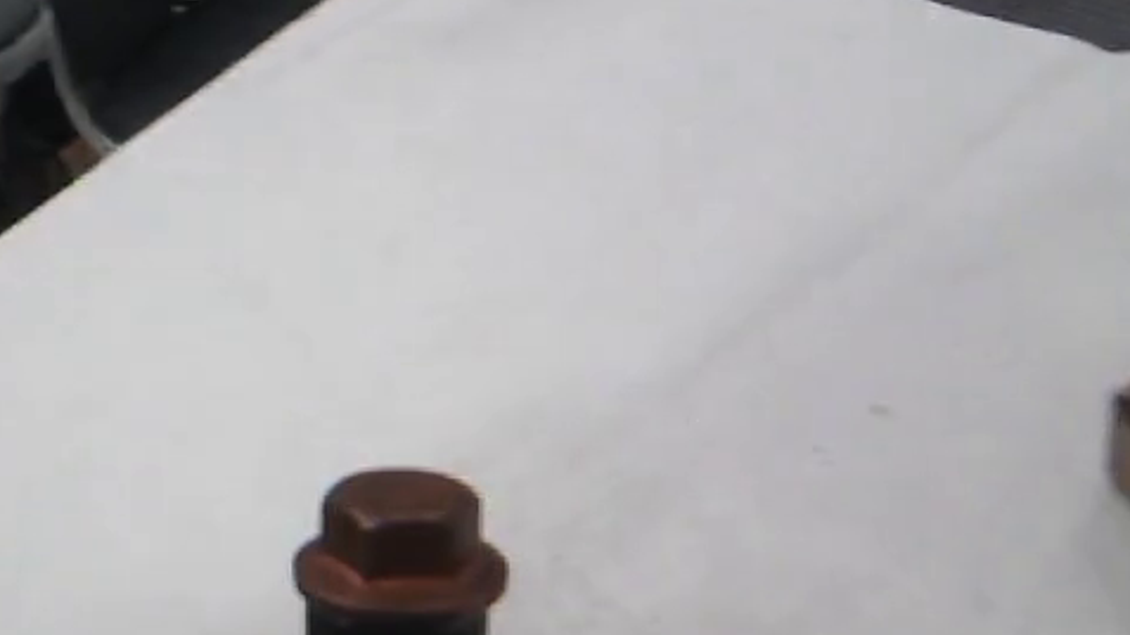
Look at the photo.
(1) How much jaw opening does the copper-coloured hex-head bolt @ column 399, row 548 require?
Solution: 1.7cm.
